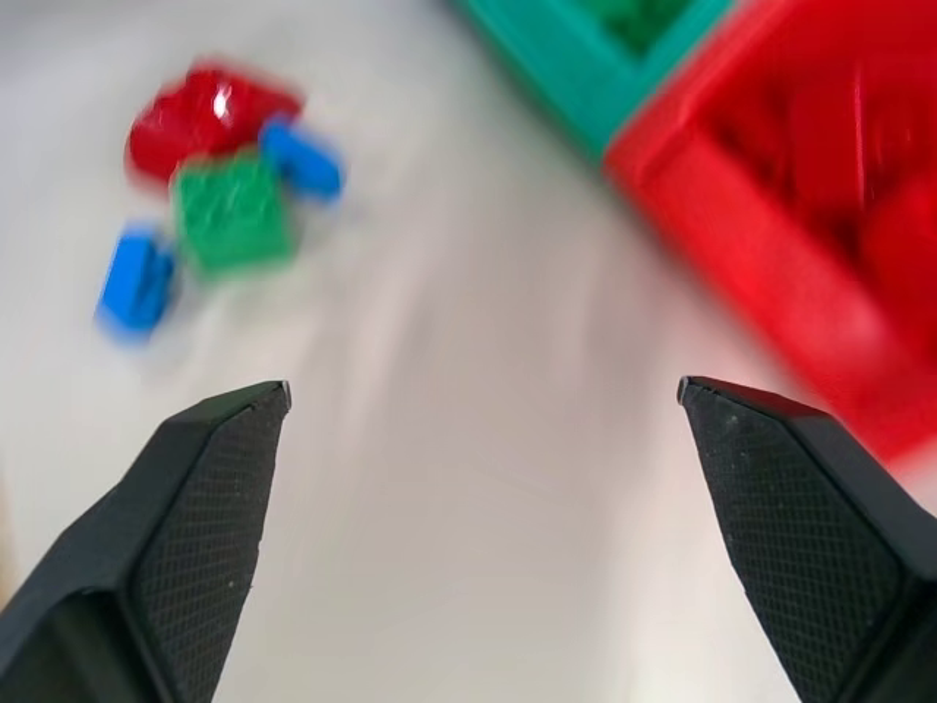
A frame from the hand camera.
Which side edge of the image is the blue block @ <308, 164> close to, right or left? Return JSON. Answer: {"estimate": "left"}
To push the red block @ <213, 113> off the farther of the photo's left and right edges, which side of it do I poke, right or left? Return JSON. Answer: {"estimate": "left"}
